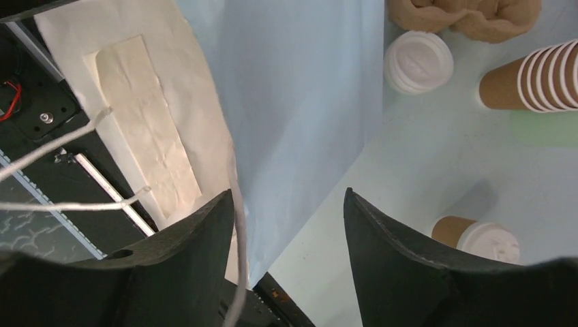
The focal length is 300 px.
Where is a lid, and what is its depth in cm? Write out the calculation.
Location: (487, 241)
Opposite edges: (463, 233), (518, 247)
Apparent span = sqrt((518 - 463)^2 + (247 - 233)^2) = 57 px
True span: about 8.1 cm
Depth = focal length * true span / apparent span = 300 * 8.1 / 57 = 42.6 cm
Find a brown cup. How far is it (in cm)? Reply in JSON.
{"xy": [452, 225], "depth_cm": 45.8}
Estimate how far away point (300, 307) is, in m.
0.470
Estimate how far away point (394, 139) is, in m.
0.472
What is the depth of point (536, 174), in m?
0.531
